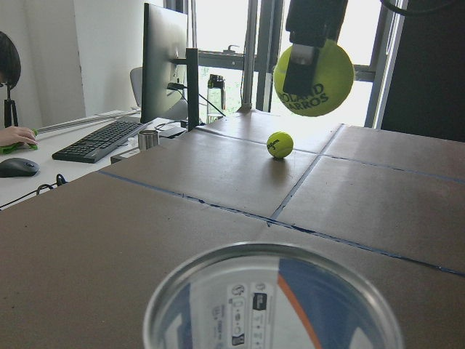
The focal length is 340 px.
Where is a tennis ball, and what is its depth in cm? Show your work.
Pixel: (280, 145)
Edge pixels: (280, 131), (280, 158)
Size in the image = 158 - 131 = 27 px
Physical size ≈ 6.6 cm
Depth = focal length * physical size / size in the image = 340 * 6.6 / 27 = 83.1 cm
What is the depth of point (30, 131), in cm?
111.1
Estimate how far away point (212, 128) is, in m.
1.10
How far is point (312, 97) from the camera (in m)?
0.28
